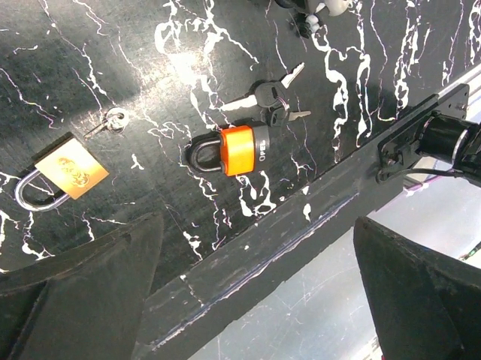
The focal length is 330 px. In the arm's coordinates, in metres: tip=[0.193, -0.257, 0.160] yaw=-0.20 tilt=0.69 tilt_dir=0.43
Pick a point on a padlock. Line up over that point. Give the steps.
Padlock: at (69, 166)
Where the gripper would land: (153, 130)
Offset right in the picture: about -0.064 m
Offset up in the picture: about -0.010 m
Picture right, in the arm's axes = (cos(yaw), sin(yaw)) = (cos(-0.20), sin(-0.20)) = (0.980, -0.199)
Picture up, in the arm's axes = (-sin(yaw), cos(yaw)) = (0.199, 0.980)
Move = offset right * picture right + offset up * picture up = -0.064 * (0.980, -0.199) + (-0.010) * (0.199, 0.980) = (-0.065, 0.003) m
Target = tip + move = (0.193, -0.257) + (-0.065, 0.003) = (0.128, -0.254) m
Length of the move = sqrt((-0.065)^2 + 0.003^2) = 0.065 m
Already lined up (within 0.02 m)? 0.065 >= 0.02, so no
